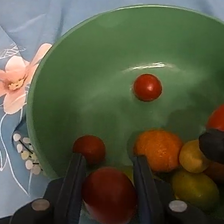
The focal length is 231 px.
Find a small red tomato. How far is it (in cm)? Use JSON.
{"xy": [147, 87], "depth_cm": 23.0}
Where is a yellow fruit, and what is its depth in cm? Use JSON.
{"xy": [193, 156], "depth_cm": 15.8}
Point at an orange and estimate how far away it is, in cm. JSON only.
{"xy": [157, 150], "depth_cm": 17.1}
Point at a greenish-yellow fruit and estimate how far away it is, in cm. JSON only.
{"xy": [195, 189], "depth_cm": 15.6}
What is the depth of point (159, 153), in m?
0.170
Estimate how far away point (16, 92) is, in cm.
22.9
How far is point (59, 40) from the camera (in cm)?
19.1
